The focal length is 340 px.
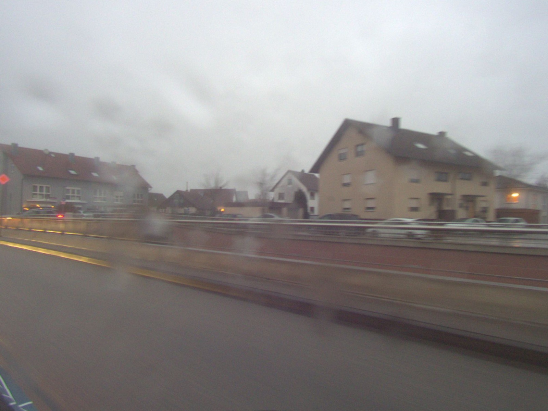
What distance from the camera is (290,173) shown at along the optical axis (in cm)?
6653

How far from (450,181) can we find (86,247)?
33.6m

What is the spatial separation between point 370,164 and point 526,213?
73.1ft

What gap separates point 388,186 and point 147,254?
87.2 feet

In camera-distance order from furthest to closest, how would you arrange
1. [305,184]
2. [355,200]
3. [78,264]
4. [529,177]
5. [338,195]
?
[305,184] > [338,195] > [355,200] > [529,177] > [78,264]

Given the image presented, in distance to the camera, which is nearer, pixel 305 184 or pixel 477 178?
pixel 477 178

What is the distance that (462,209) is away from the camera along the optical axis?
116 feet

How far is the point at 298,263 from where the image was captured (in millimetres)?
16179

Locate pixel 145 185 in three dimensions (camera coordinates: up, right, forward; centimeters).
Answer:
(384, -2533, 6719)

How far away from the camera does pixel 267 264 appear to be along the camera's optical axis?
17.3 m

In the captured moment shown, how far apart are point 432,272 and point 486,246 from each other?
8.75m

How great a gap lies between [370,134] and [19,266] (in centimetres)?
3078

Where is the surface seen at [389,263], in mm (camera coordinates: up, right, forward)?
(-2206, 4478, 13364)

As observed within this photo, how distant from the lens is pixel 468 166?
36169 mm

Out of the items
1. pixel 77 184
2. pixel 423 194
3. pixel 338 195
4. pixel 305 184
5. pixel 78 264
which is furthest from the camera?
pixel 305 184

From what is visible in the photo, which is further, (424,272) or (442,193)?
(442,193)

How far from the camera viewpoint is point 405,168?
31558 millimetres

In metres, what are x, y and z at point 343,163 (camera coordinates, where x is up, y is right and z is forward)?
(4.40, 7.47, 37.12)

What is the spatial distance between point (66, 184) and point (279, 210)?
35.3 meters

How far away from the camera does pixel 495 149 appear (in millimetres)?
14757

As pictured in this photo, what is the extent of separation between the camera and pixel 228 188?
28337mm

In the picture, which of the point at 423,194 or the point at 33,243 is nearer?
the point at 33,243

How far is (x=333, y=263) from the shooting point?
15.0 meters
